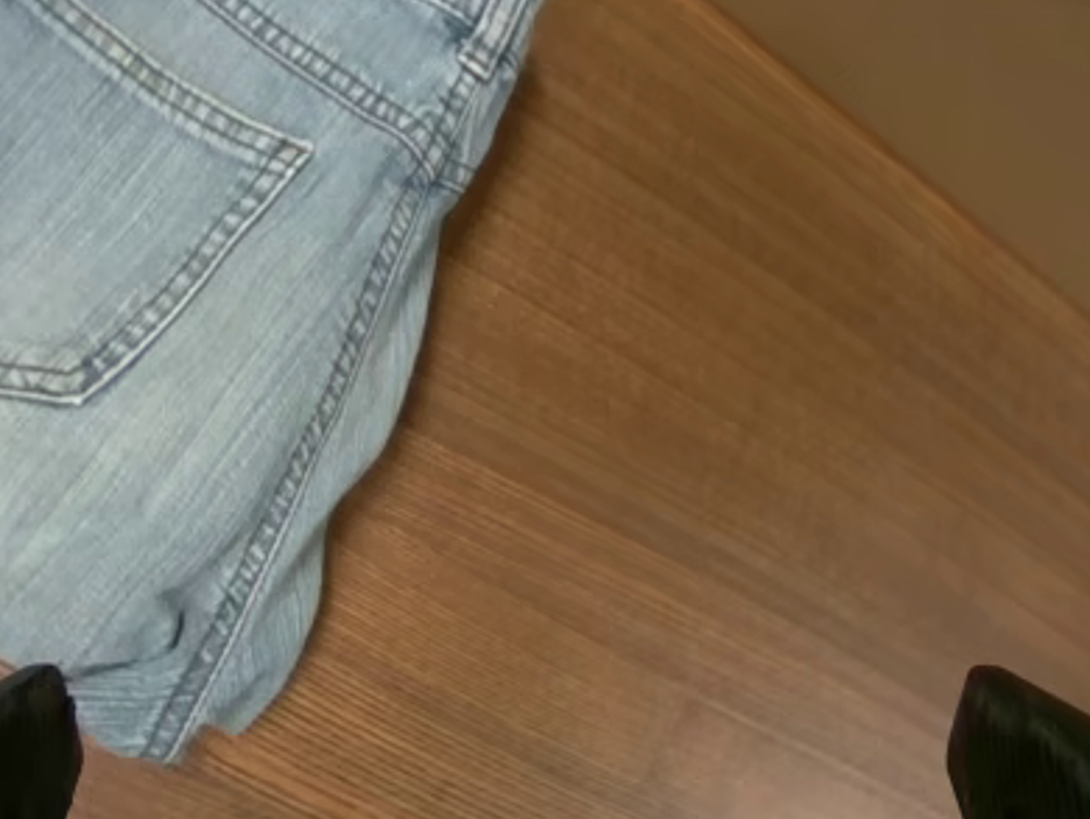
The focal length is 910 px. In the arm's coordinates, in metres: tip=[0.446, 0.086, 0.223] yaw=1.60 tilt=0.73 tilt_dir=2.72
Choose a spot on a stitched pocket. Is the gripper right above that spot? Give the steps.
Stitched pocket: pixel (6, 191)
Going straight down, the gripper lands at: (278, 609)
Error right in the picture: about -0.089 m
Error up in the picture: about 0.126 m
Picture right, in the arm's axes = (cos(yaw), sin(yaw)) = (cos(1.60), sin(1.60)) = (-0.029, 1.000)
Picture up, in the arm's axes = (-sin(yaw), cos(yaw)) = (-1.000, -0.029)
Move = error right * picture right + error up * picture up = -0.089 * (-0.029, 1.000) + 0.126 * (-1.000, -0.029) = (-0.123, -0.093) m
Goal = tip + move = (0.446, 0.086) + (-0.123, -0.093) = (0.323, -0.007) m
Length of the move = sqrt((-0.123)^2 + (-0.093)^2) = 0.154 m
Lined up (within 0.02 m)? 0.154 >= 0.02, so no
